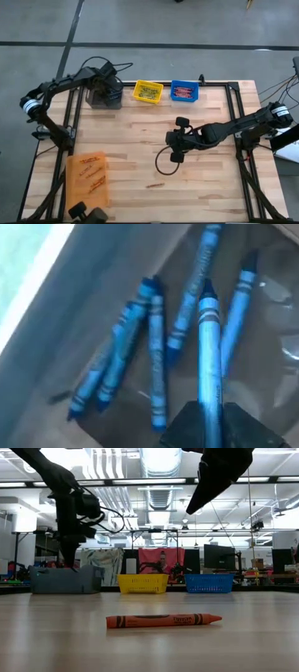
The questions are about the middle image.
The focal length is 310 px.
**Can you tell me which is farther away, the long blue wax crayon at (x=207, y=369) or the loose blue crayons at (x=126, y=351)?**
loose blue crayons

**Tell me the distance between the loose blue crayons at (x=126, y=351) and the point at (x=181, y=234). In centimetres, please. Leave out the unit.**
7.5

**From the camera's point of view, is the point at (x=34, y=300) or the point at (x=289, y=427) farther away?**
point at (x=34, y=300)

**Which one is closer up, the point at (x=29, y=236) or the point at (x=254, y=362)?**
point at (x=254, y=362)

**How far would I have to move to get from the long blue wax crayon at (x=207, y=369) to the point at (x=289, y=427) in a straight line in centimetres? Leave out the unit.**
10.4

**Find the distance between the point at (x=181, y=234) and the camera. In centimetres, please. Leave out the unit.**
18.3

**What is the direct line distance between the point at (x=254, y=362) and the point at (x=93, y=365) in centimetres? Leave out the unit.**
10.0

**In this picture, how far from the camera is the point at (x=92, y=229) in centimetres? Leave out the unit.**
19.0

